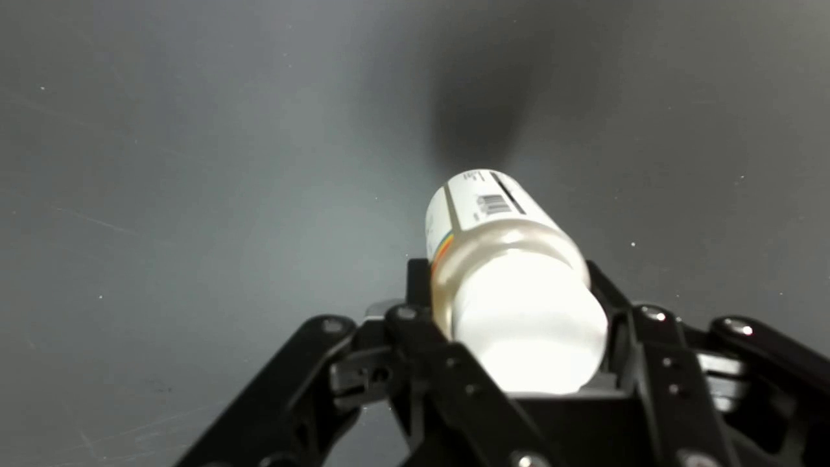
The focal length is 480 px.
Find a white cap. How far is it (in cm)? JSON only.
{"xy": [528, 315], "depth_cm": 12.9}
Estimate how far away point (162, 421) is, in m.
0.356
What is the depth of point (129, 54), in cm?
25.3
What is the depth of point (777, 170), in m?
0.293
